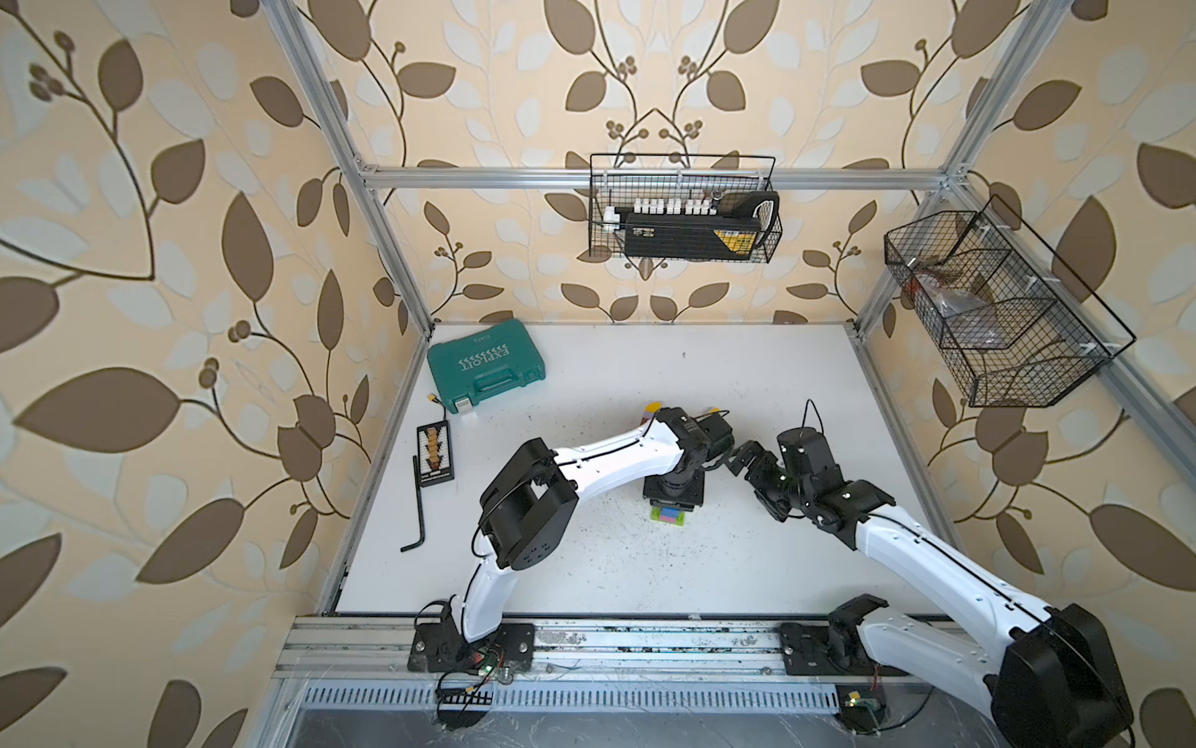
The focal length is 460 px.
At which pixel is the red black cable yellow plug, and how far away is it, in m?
(445, 418), 1.033 m
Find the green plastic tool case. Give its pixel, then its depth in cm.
(473, 370), 107.3 cm
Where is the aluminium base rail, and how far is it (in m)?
(663, 664), 0.744 m
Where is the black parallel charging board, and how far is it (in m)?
(438, 454), 0.972 m
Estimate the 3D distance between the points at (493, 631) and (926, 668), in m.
0.554
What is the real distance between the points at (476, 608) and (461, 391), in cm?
54.2
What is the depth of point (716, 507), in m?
0.915
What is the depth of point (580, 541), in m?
0.874
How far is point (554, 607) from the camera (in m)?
0.805
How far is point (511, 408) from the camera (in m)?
1.068
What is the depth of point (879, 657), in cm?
61.6
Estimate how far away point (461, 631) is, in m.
0.629
